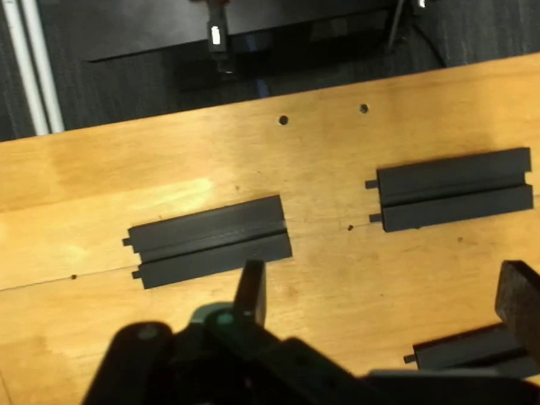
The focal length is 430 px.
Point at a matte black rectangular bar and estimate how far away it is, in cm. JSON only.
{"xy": [411, 216], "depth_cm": 43.9}
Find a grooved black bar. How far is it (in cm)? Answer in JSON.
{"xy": [453, 176], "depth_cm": 43.5}
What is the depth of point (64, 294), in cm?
45.1
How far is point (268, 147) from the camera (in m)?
0.434
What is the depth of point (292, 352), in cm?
9.2
